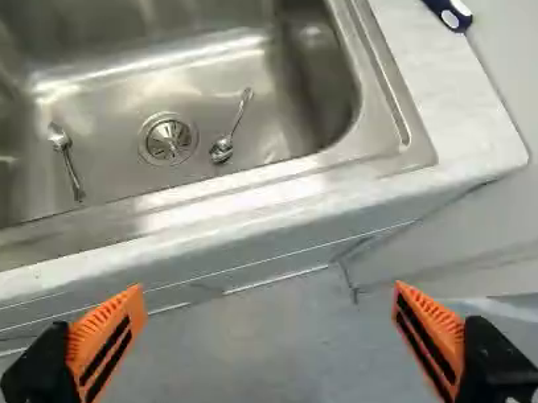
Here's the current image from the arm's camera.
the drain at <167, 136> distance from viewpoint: 57.1 centimetres
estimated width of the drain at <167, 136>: 10.4 centimetres
